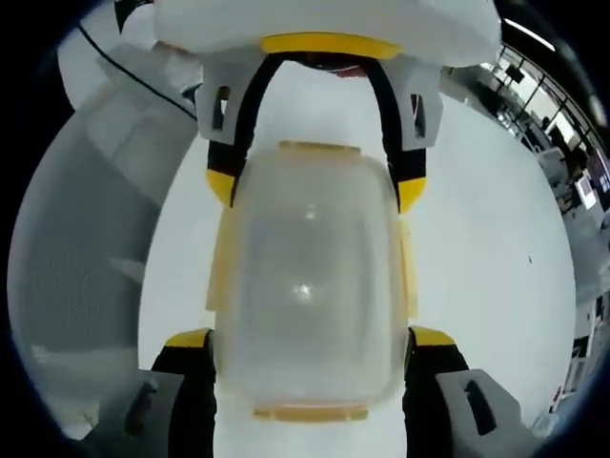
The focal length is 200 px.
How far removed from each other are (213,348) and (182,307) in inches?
4.01

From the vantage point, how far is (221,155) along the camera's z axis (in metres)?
0.106

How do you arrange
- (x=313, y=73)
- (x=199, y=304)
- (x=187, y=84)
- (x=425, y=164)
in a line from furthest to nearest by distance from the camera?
(x=187, y=84) → (x=313, y=73) → (x=199, y=304) → (x=425, y=164)

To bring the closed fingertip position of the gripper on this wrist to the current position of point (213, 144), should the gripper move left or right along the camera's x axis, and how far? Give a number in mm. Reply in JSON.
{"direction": "left", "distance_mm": 67}

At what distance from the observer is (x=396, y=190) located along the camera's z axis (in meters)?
0.123

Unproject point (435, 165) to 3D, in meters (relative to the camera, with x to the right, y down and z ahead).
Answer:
(0.189, -0.105, 0.246)

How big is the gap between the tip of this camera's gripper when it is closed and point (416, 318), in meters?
0.106

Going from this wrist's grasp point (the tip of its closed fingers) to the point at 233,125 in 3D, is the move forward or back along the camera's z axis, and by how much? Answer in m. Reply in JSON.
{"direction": "back", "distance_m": 0.038}

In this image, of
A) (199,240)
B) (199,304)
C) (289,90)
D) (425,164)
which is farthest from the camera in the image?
(289,90)

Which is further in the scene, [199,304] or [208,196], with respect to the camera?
[208,196]

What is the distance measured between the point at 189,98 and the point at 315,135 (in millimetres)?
494

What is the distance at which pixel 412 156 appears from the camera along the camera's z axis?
99mm

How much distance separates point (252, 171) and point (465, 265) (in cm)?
25.4

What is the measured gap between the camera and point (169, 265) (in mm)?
173

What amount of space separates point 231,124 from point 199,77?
0.677 m

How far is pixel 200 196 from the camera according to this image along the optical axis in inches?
8.01

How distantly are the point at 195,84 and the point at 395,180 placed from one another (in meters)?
0.710

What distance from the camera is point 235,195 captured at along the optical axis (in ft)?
0.436

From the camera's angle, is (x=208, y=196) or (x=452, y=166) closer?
(x=208, y=196)

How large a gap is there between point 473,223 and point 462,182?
72 millimetres

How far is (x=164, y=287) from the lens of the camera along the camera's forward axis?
0.164m

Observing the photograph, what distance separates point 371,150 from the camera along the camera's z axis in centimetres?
24.3

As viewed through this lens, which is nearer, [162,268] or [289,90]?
[162,268]

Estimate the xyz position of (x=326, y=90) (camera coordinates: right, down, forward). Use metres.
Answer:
(0.033, -0.267, 0.301)

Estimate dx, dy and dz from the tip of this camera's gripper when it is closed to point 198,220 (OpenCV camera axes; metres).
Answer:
(-0.128, -0.071, 0.065)

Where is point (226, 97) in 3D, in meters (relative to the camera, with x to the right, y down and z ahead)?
(-0.042, -0.071, 0.080)

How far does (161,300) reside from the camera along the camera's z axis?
159 mm
